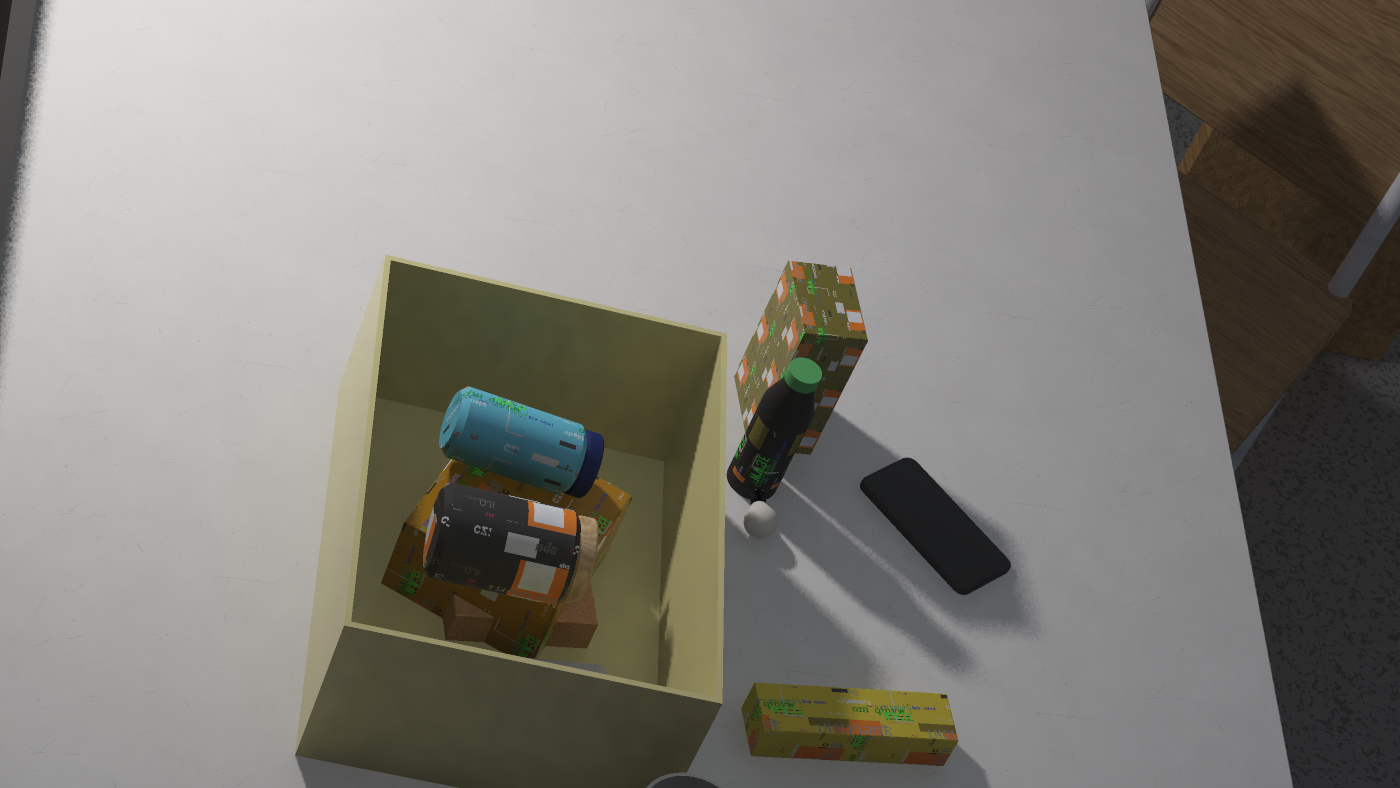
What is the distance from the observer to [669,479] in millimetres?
2979

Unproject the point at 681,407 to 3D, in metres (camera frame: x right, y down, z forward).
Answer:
(-0.016, 0.012, 2.967)

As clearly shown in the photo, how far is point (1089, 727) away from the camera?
2968mm

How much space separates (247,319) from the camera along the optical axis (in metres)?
2.98

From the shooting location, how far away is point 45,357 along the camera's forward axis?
2.88m

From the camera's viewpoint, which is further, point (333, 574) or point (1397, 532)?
point (1397, 532)

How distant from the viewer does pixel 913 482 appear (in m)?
3.09

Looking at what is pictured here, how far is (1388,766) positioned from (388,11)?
68.70 inches

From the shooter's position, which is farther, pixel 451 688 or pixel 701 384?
pixel 701 384

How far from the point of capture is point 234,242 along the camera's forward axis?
3.04 metres

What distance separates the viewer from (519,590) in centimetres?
271.4

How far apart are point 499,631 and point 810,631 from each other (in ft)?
0.97

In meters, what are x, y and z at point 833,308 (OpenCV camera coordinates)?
(0.117, -0.075, 2.988)

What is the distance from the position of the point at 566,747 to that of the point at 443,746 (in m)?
0.10

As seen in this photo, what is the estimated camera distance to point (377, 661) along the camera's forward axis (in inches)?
102.39

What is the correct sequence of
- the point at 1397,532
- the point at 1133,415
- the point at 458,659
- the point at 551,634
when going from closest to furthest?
the point at 458,659 < the point at 551,634 < the point at 1133,415 < the point at 1397,532

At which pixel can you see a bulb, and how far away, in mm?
(760,516), 2975 mm

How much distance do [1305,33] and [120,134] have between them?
154.4cm
